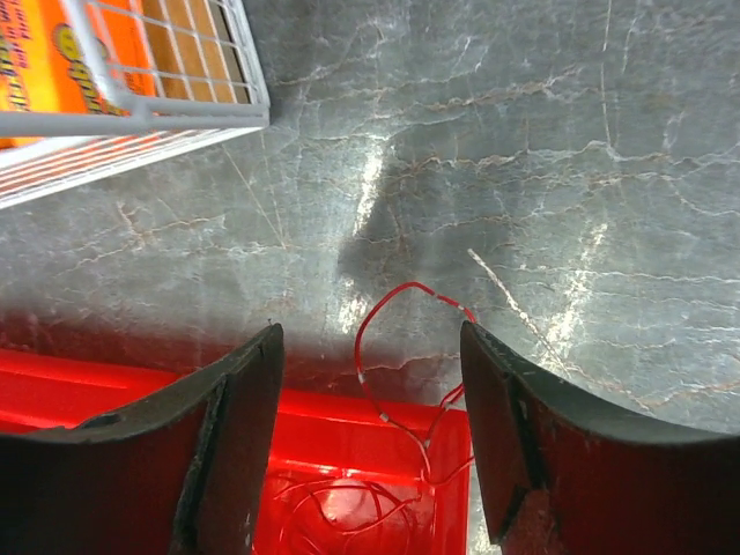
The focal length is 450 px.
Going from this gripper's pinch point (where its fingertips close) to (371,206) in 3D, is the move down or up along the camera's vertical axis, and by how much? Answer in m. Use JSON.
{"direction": "up", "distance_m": 0.047}

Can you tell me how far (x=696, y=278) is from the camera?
15.8 centimetres

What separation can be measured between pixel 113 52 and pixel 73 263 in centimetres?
14.6

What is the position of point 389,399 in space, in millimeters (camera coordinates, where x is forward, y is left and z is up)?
(199, -5, -53)

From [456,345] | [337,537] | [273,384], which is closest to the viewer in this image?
[273,384]

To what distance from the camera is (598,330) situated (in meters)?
0.171

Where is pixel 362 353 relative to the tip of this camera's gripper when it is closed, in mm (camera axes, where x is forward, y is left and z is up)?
(45, 4, -12)

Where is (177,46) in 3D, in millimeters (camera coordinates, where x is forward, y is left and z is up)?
(123, 55, 64)

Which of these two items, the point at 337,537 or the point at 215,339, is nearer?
the point at 215,339

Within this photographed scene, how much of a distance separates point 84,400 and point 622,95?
22.8cm

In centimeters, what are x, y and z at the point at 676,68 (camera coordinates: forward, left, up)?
(14.0, -9.3, 6.5)

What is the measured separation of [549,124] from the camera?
15.2 centimetres

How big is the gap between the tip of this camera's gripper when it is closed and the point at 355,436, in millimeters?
40

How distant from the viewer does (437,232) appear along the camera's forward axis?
17.1 cm

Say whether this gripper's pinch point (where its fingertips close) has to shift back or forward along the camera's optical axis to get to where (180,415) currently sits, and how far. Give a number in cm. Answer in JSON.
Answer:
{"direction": "back", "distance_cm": 7.2}

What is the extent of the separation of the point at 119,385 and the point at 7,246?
99mm

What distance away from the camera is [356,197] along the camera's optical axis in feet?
0.568

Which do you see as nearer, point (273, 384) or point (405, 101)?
point (273, 384)

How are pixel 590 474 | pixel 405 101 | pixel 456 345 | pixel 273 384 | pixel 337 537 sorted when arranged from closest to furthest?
pixel 590 474 < pixel 273 384 < pixel 405 101 < pixel 456 345 < pixel 337 537

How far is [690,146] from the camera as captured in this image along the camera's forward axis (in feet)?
0.477

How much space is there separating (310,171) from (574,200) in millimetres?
97

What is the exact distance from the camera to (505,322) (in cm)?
17.7

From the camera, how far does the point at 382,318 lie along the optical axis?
18.7 centimetres

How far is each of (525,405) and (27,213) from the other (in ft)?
0.756

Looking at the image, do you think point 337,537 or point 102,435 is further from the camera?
point 337,537

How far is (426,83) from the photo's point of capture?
0.510 feet

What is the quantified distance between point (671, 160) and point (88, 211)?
0.231 m
